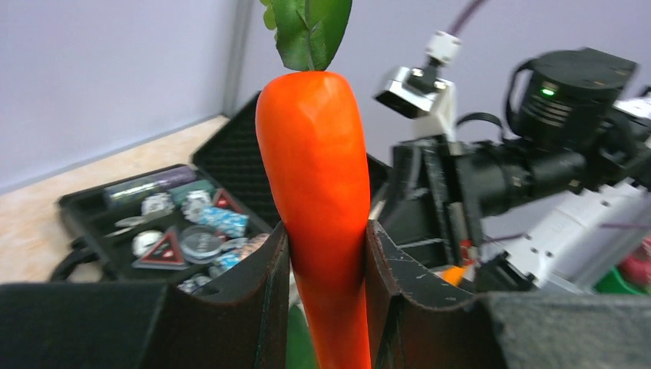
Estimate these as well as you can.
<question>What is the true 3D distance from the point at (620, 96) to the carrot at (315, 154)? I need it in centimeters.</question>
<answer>23.0</answer>
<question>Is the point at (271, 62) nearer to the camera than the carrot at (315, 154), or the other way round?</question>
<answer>carrot at (315, 154)</answer>
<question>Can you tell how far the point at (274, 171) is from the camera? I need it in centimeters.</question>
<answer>12.1</answer>
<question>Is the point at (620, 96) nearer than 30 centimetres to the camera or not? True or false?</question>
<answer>true</answer>
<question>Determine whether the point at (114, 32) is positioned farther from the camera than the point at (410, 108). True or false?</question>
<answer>true</answer>
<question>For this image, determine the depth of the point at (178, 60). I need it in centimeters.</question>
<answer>73.4</answer>
